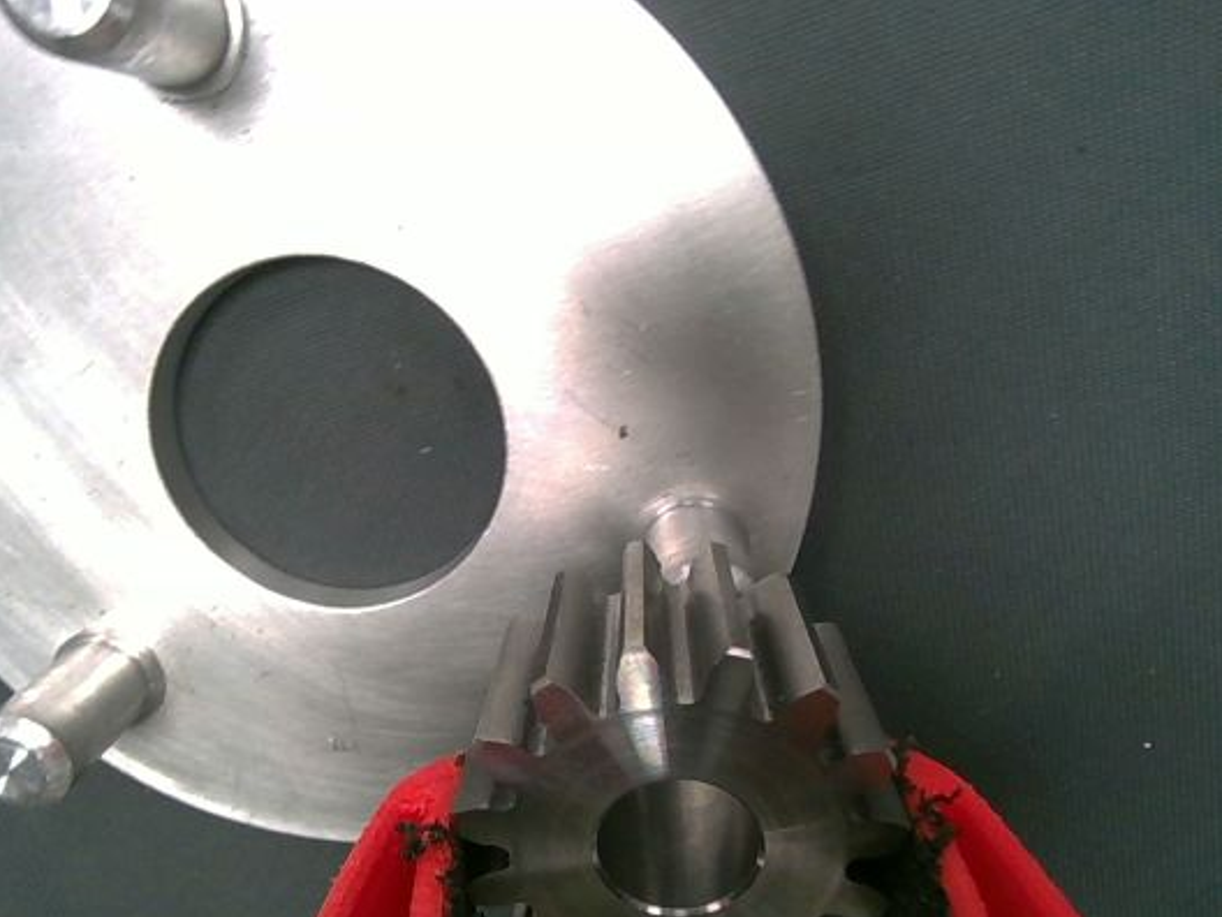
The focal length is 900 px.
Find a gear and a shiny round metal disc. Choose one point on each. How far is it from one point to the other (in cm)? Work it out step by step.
Gear: pixel (679, 767), depth ≈ 7.9 cm
Shiny round metal disc: pixel (528, 160), depth ≈ 11.2 cm
Offset in the image plane ≈ 7.1 cm
Depth offset = 11.2 - 7.9 = 3.3 cm
Straight-line distance = sqrt(offset in the image plane^2 + depth offset^2) = sqrt(7.1^2 + 3.3^2) = 7.8 cm
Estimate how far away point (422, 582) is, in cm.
13.7
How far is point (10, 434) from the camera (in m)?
0.127
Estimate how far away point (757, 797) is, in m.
0.079
